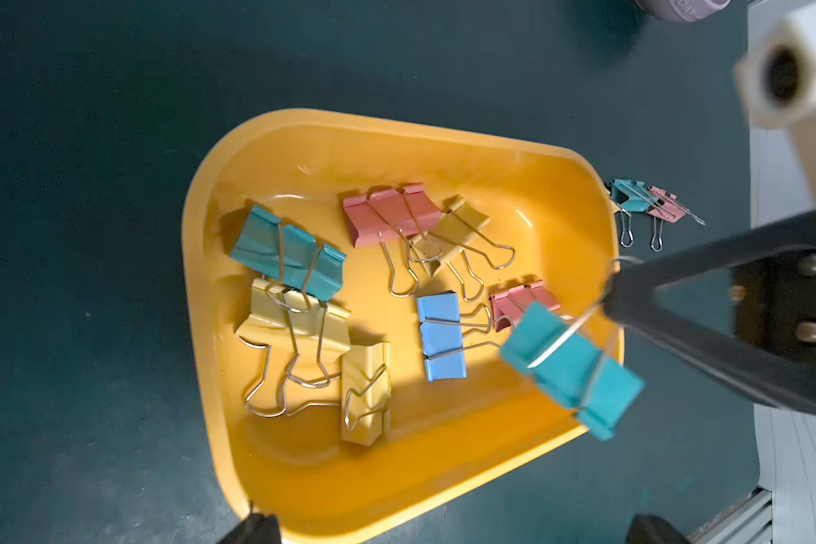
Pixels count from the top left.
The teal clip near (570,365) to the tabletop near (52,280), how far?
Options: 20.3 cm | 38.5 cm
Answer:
20.3 cm
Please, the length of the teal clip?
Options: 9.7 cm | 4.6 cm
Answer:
4.6 cm
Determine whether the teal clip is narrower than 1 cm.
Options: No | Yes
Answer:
No
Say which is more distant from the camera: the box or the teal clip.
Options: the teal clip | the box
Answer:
the box
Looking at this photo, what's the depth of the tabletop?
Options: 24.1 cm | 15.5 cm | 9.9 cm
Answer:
15.5 cm
